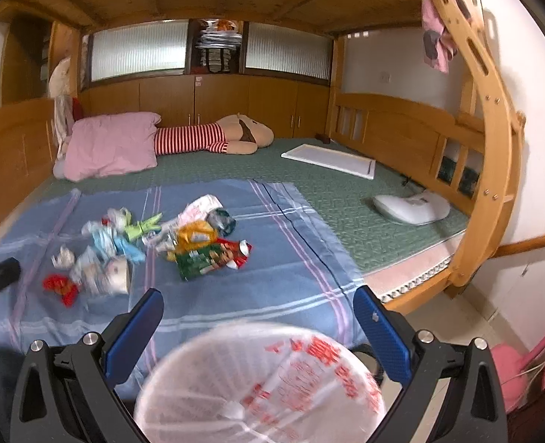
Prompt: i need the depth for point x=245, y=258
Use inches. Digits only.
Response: 17.5

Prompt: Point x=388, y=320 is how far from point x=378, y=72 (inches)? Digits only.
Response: 67.9

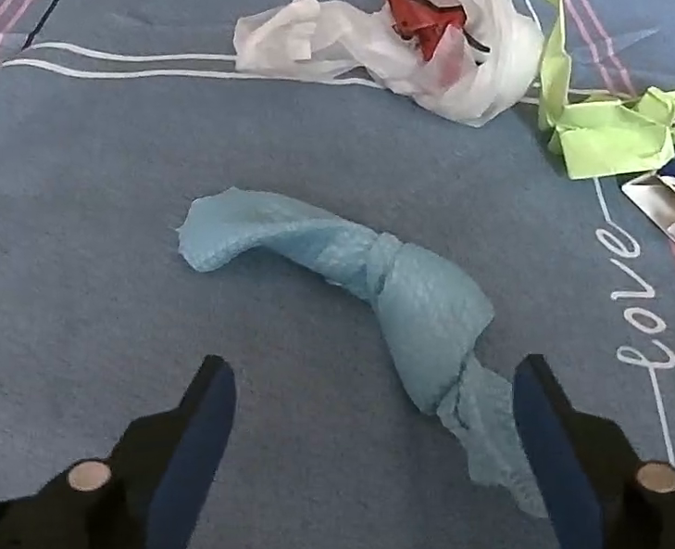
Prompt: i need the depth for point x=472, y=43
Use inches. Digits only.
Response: 8.2

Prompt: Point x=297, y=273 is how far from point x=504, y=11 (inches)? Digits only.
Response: 5.4

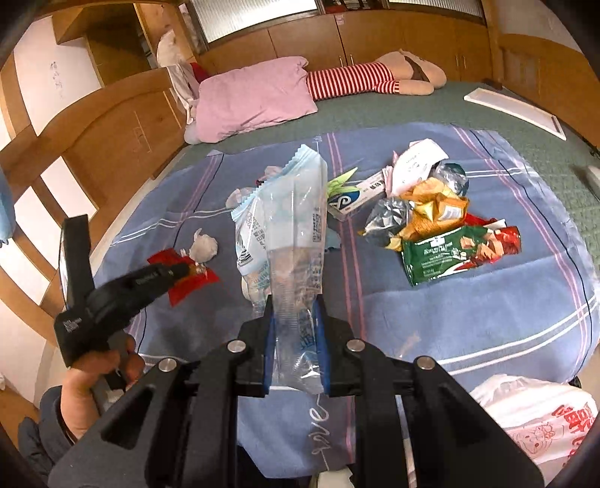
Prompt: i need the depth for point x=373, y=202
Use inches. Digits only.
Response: 13.4

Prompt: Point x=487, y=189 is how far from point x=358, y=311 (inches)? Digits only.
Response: 12.6

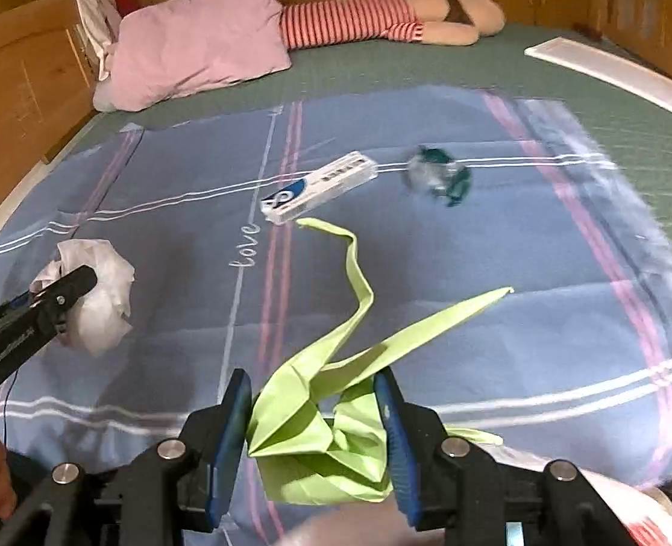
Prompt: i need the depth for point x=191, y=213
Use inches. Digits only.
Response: 17.4

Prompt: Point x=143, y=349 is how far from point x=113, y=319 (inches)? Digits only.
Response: 4.6

